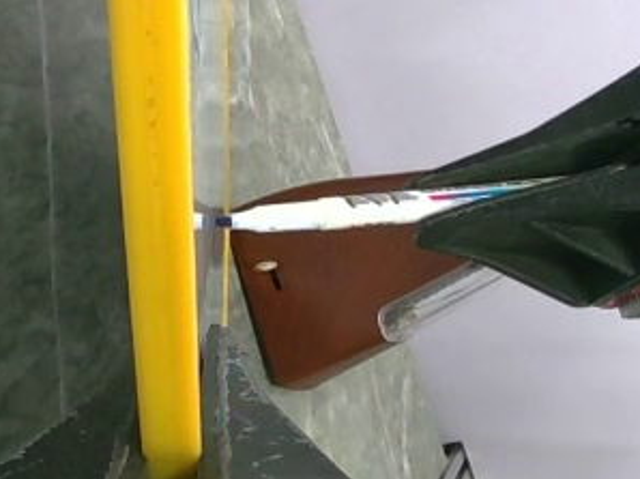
In this photo, does the surface at (39, 252) lie less than 30 inches from the point the shot was taken from? True or false?
true

Estimate the distance from the camera to the surface at (602, 258). Use inches. Number only.
11.5

Which is further into the scene, the surface at (505, 237) or the surface at (537, 16)?
surface at (537, 16)

Need the farther of the surface at (344, 114) and the surface at (80, 374) from the camera.
surface at (344, 114)

What's the camera's distance to the surface at (415, 422)? Use inches. Number only.
27.1

distance the surface at (344, 114) and the surface at (80, 374)
Use inches. Number only.
19.9

